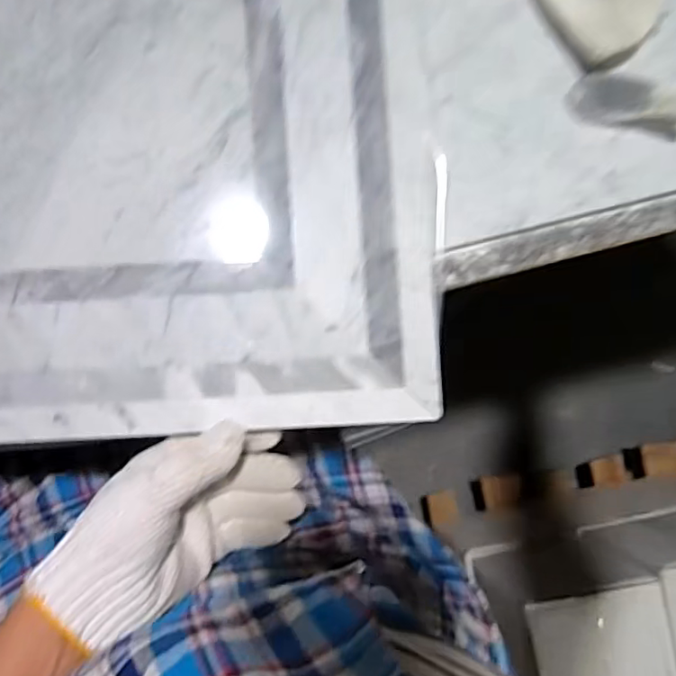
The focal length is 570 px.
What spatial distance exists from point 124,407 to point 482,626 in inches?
10.31

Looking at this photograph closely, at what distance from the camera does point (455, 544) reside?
36.89 inches

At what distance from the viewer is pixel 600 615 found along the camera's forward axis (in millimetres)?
735

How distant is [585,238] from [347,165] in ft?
0.533

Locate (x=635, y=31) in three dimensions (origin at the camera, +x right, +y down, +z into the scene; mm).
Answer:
(167, -179, 368)

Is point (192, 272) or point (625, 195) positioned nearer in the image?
point (192, 272)

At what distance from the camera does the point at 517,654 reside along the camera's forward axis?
0.736 metres

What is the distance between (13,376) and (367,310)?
0.212 meters

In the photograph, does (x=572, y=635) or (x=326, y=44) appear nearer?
(x=326, y=44)

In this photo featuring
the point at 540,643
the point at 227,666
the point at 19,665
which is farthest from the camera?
the point at 540,643

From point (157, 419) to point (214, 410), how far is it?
3.4 cm

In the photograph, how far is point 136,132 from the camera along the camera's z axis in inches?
13.00

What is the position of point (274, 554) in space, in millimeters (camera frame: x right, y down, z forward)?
(-46, 140, 367)

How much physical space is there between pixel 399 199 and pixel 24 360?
0.795 ft

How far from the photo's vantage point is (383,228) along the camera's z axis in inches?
13.75

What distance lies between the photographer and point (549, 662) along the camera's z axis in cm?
72.4

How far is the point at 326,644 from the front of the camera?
19.7cm

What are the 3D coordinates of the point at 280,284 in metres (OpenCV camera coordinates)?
(-0.038, -0.031, 0.336)

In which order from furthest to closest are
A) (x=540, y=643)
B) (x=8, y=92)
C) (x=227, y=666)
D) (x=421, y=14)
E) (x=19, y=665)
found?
(x=540, y=643), (x=421, y=14), (x=8, y=92), (x=19, y=665), (x=227, y=666)

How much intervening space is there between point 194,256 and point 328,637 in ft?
0.713

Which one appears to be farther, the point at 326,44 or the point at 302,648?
the point at 326,44

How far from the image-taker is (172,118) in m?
0.334

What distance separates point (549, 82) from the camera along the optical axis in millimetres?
379
